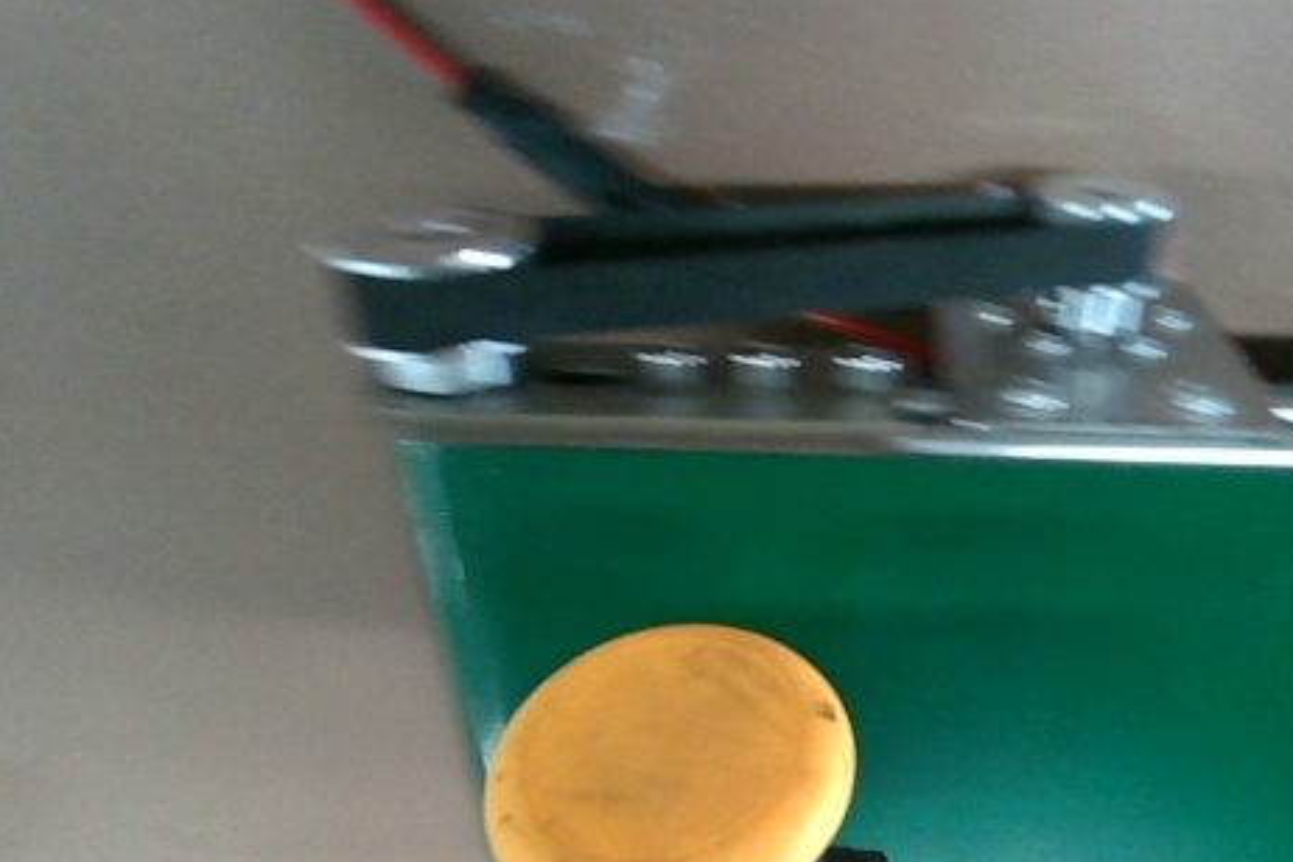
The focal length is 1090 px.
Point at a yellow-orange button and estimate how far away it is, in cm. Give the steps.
Pixel: (673, 785)
Endpoints: (485, 786), (852, 786)
Apparent span = 852 - 485 = 367 px
Physical span: about 3.8 cm
Depth = focal length * physical span / apparent span = 1090 * 3.8 / 367 = 11.3 cm
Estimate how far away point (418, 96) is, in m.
0.198
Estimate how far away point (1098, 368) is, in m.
0.172
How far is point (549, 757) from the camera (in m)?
0.112
